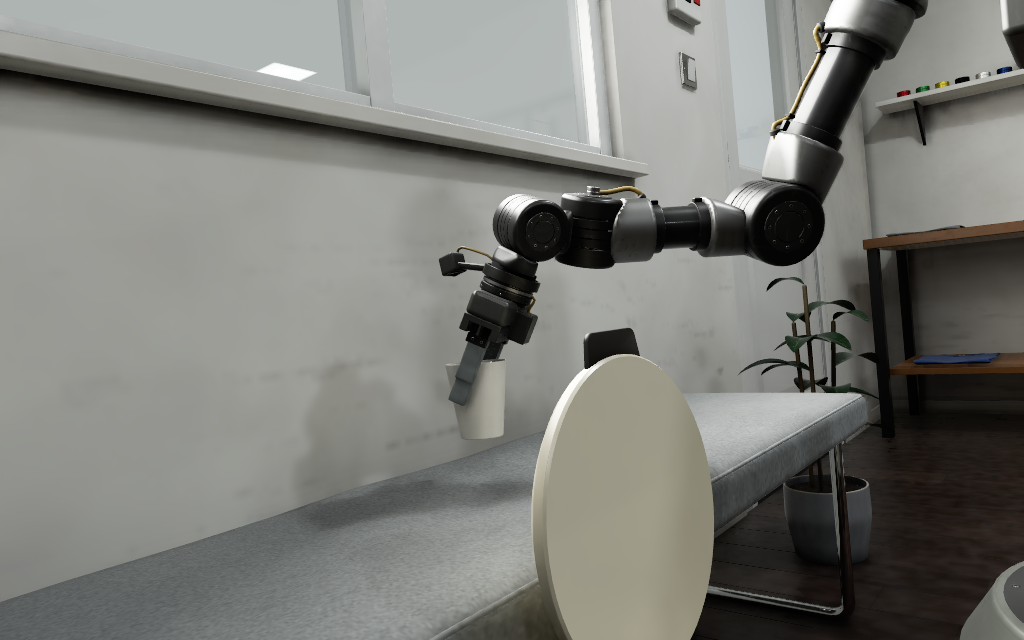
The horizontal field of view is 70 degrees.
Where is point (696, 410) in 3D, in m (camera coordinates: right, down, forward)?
(0.328, 0.161, 1.299)

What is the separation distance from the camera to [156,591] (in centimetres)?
60.6

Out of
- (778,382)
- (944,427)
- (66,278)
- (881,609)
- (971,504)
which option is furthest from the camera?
(944,427)

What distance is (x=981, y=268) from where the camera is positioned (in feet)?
10.526

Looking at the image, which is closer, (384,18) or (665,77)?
(384,18)

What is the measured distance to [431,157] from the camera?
1.195 metres

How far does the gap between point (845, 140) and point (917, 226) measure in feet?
1.813

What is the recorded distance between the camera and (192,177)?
2.876ft

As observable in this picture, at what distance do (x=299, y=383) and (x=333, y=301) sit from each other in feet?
0.414

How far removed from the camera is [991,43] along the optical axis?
10.278 feet

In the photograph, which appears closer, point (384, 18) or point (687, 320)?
point (384, 18)

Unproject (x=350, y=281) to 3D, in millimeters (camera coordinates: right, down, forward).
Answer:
(-232, -55, 1051)

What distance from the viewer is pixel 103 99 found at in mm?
803

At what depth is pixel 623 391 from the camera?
0.571 meters

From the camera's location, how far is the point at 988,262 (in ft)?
10.469

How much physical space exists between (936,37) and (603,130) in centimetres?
244.7

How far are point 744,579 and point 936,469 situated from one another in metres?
1.163

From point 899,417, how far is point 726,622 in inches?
92.54

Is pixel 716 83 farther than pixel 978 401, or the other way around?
pixel 978 401

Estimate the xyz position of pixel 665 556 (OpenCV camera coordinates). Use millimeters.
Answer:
(123, 190, 587)

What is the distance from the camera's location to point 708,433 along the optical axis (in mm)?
1064

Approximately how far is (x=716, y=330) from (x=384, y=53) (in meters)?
1.237

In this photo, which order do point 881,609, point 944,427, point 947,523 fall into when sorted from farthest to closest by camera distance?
point 944,427
point 947,523
point 881,609
